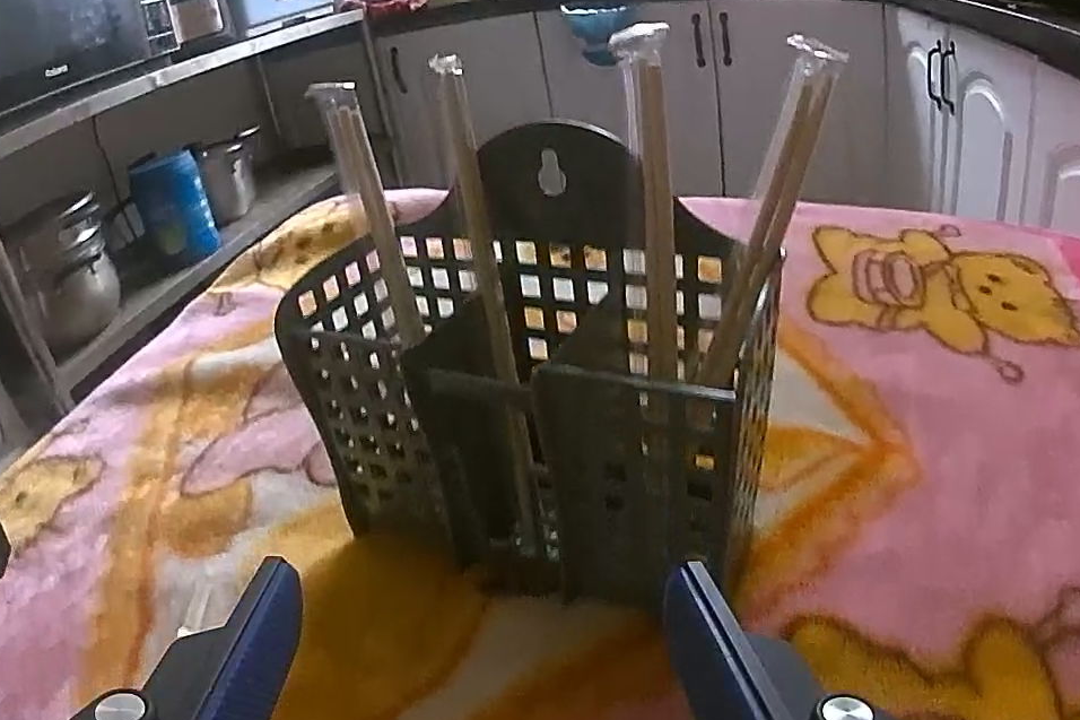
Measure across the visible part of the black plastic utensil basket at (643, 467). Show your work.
Physical size ≈ 17.8 cm
Opposite edges: (490, 571), (560, 124)
Size in the image = √((560 − 490)² + (571 − 124)²) = 452 px
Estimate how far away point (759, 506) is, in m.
0.285
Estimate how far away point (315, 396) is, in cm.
27.8
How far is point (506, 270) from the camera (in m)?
0.279
